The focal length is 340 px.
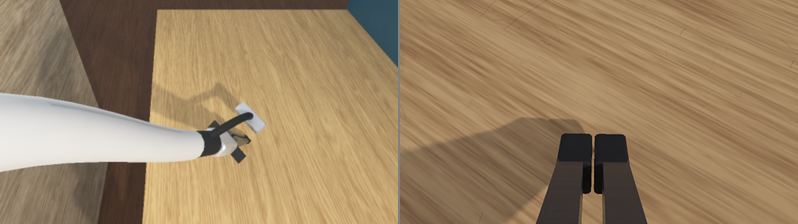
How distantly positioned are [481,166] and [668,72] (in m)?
0.07

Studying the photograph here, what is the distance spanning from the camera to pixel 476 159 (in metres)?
0.12

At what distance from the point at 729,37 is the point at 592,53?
0.168 ft

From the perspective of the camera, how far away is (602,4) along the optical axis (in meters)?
0.14

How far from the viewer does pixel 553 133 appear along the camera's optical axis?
0.12m

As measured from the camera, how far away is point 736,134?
4.48 inches

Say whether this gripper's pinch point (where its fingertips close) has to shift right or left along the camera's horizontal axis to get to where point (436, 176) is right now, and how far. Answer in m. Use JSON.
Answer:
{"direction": "left", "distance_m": 0.055}

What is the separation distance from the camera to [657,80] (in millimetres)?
124

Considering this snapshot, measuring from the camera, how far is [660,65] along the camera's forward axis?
126 mm

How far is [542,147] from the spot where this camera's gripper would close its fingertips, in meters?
0.02

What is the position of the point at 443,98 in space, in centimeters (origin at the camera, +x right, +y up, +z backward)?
(-6.0, 0.5, -13.2)

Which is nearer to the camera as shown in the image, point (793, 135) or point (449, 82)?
point (793, 135)

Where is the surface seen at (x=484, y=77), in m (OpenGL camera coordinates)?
(-0.044, 0.013, -0.133)

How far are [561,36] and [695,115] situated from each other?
6.0 centimetres

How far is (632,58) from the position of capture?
0.13m

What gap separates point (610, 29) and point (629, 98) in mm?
30

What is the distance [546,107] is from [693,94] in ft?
0.17

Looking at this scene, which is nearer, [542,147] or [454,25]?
[542,147]

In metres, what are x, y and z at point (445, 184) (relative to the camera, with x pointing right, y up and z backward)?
(-0.053, -0.025, -0.119)

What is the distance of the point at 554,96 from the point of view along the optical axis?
4.99 inches

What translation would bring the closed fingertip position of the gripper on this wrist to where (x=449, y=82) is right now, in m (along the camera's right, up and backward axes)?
(-0.057, 0.022, -0.031)

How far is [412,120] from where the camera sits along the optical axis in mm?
130

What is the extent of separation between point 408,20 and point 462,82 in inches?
1.70
